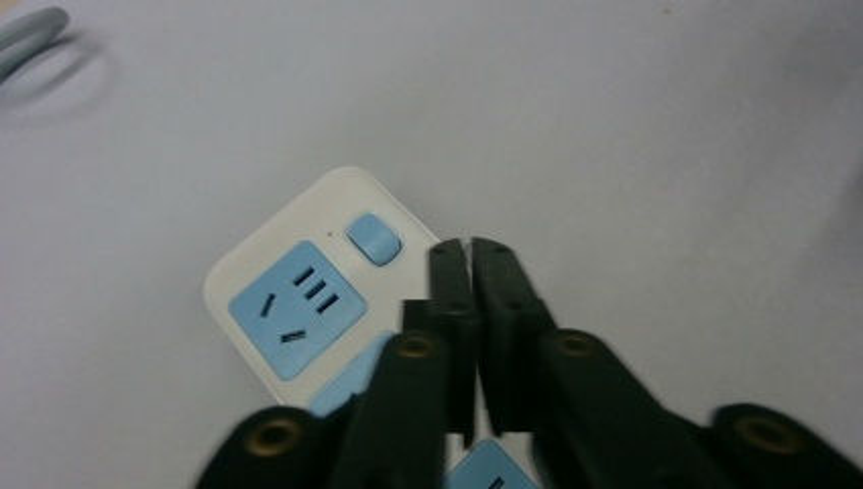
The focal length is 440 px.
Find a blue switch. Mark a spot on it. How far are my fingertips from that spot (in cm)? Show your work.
Where the fingertips would meet: at (469, 274), depth ~ 11.4 cm
Blue switch: at (373, 237), depth ~ 14.7 cm
Ahead = object depth - fingertip depth = 14.7 - 11.4 = 3.3 cm
Right of the fingertips ~ -2.9 cm
Down from the fingertips ~ -1.0 cm
Total distance = sqrt(ahead**2 + right**2 + down**2) = sqrt(3.3**2 + (-2.9)**2 + (-1.0)**2) = 4.5 cm
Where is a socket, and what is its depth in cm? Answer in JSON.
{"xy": [296, 306], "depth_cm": 14.1}
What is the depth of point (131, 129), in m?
0.208
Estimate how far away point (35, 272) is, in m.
0.184
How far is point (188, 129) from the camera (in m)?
0.207
